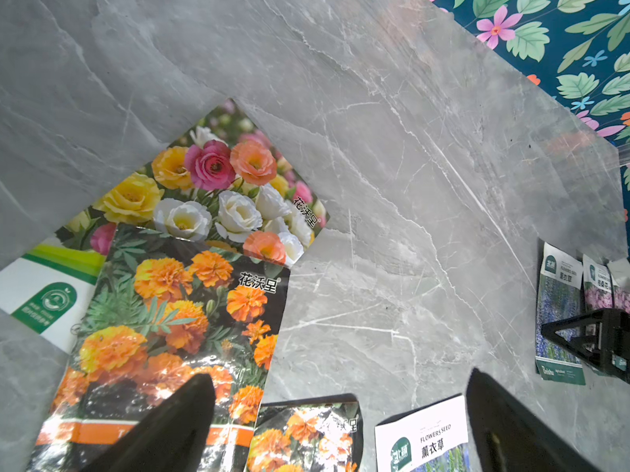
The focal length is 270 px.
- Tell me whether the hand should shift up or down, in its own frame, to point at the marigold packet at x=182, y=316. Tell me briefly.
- It's down in the gripper's frame.
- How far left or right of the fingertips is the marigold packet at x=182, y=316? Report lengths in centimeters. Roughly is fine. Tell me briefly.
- My estimate is 11 cm left.
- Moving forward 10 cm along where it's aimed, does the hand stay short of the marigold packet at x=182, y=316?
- No.
